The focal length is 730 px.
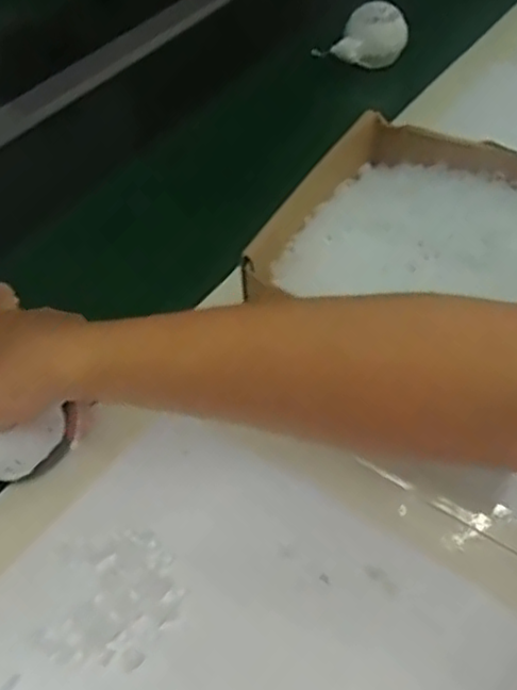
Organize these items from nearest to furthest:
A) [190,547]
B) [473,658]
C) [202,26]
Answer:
[473,658] < [190,547] < [202,26]

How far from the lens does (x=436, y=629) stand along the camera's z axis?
0.392 metres

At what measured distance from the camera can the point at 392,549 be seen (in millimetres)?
417

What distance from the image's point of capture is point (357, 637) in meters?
0.390

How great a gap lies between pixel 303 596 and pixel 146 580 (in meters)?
0.088

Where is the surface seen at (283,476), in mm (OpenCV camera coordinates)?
(15, 81, 449)

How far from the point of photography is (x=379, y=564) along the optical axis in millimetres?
414

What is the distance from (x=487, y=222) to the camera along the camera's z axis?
0.533 metres

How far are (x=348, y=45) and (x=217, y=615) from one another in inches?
22.89

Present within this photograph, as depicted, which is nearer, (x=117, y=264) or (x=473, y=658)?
(x=473, y=658)

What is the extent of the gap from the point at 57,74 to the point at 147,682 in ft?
4.532

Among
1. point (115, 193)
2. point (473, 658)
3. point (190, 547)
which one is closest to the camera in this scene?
point (473, 658)

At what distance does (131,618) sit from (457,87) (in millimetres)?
794

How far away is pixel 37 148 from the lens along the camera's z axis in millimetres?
1260

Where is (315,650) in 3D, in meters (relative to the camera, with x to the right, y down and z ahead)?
(0.030, 0.161, 0.386)

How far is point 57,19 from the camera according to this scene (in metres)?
1.404

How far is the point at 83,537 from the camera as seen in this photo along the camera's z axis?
426mm

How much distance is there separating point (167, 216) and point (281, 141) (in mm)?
247

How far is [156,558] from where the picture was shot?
0.417 meters

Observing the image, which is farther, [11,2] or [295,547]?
[11,2]

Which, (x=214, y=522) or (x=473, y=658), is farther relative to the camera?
(x=214, y=522)

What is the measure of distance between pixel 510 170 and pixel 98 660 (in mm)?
435

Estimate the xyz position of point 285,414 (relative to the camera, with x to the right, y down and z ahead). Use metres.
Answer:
(0.013, 0.033, 0.348)
